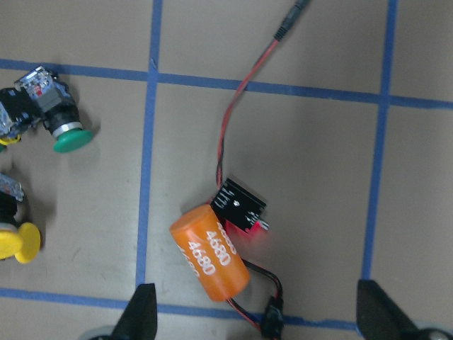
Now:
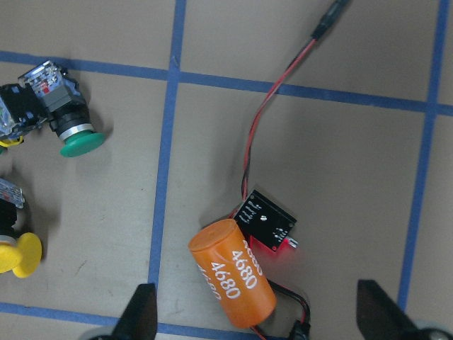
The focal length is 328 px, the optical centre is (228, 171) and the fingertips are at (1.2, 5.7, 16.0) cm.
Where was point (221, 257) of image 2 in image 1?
[197, 237]
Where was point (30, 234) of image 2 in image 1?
[30, 223]
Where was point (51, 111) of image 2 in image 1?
[44, 111]
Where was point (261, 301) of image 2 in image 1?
[235, 277]
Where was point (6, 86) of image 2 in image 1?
[3, 90]
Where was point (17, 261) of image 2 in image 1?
[18, 246]
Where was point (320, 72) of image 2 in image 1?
[284, 70]
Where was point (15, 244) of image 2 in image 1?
[16, 231]
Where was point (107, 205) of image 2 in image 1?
[98, 196]
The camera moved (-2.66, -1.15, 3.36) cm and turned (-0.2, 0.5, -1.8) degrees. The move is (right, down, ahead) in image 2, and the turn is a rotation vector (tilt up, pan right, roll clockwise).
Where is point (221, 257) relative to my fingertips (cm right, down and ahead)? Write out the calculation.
Same point in image 1: (197, 237)
Lens distortion: small
Without the rotation = (197, 237) rotated by (0.2, -0.5, 1.8) degrees = (192, 235)
Disparity in x = 192 - 221 = -29 px
Pixels from centre = 192 - 228 = -36 px
Depth = (focal length · move right - pixels from centre · move ahead) / disparity = (328 · (-2.66) - (-36) · 3.36) / (-29) = (-872.48 - (-120.96)) / (-29) = -751.52 / (-29) = 25.9 cm
Right of the camera = (x - centre x) · depth / focal length = (221 - 228) · 25.9 / 328 = -0.6 cm
Down from the camera = (y - centre y) · depth / focal length = (257 - 171) · 25.9 / 328 = 6.8 cm
Offset = (right, down, depth) - fingertips = (-0.6, 6.8, 25.9) - (1.2, 5.7, 16.0) = (-1.8, 1.1, 9.9) cm
Between the fingers? no
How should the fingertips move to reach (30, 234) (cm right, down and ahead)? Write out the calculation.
Same point in image 1: (30, 223)
Lens distortion: small
Without the rotation = (30, 223) rotated by (0.2, -0.5, 1.8) degrees = (25, 216)
Disparity in y = 216 - 234 = -18 px
Pixels from centre = 216 - 171 = 45 px
Depth = (focal length · move down - pixels from centre · move ahead) / disparity = (328 · (-1.15) - 45 · 3.36) / (-18) = (-377.2 - 151.2) / (-18) = -528.4 / (-18) = 29.4 cm
Right of the camera = (x - centre x) · depth / focal length = (30 - 228) · 29.4 / 328 = -17.7 cm
Down from the camera = (y - centre y) · depth / focal length = (234 - 171) · 29.4 / 328 = 5.6 cm
Offset = (right, down, depth) - fingertips = (-17.7, 5.6, 29.4) - (1.2, 5.7, 16.0) = (-18.9, -0.1, 13.4) cm
Between the fingers? no
